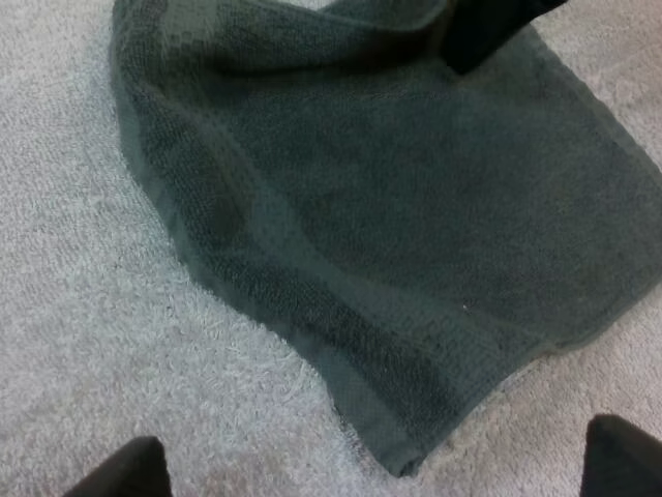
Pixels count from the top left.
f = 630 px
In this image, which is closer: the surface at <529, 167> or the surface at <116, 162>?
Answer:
surface at <116, 162>
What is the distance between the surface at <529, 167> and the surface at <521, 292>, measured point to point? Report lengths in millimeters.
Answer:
75
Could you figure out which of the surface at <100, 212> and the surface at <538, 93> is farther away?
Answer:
surface at <538, 93>
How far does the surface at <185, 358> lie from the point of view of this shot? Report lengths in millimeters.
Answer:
268
